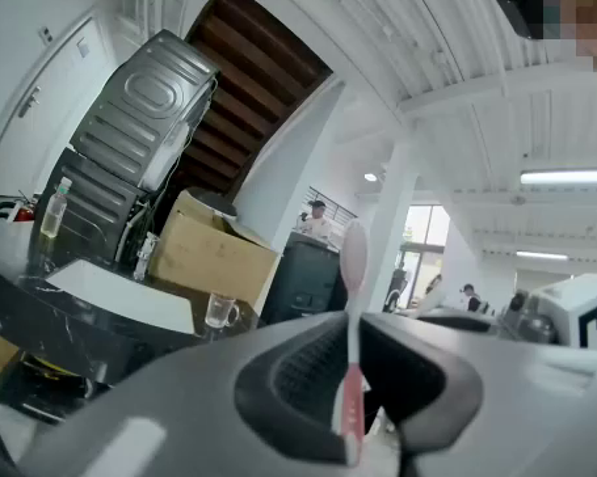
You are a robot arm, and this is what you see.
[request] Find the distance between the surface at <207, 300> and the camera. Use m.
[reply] Its depth is about 0.86 metres.
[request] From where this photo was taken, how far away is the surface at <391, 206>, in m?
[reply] Somewhere near 1.70 metres.
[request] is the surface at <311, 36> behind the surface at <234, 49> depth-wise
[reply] no
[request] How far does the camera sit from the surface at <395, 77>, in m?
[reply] Depth: 1.39 metres.
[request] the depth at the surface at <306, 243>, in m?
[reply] The surface at <306, 243> sits about 1.58 metres away.
